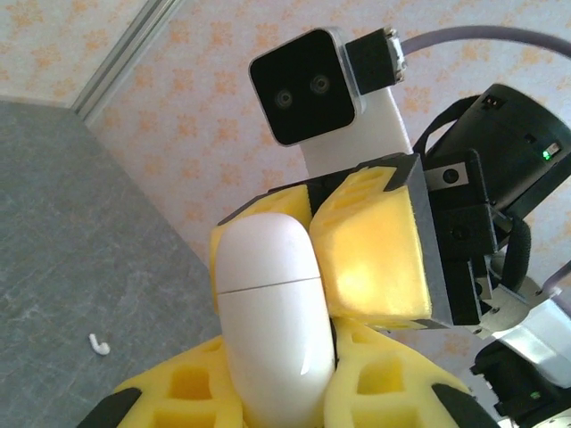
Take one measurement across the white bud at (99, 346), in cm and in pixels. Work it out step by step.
True size: about 3.2 cm
Endpoints: (88, 338), (108, 353)
Size in the image = sqrt((108 - 88)^2 + (353 - 338)^2) = 25 px
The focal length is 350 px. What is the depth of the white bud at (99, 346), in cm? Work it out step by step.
Depth = focal length * true size / size in the image = 350 * 3.2 / 25 = 44.8 cm
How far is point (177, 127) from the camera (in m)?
0.757
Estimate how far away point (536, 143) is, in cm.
18.0
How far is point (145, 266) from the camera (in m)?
0.611
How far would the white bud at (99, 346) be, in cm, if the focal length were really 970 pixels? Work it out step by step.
Depth = focal length * true size / size in the image = 970 * 3.2 / 25 = 124.2 cm
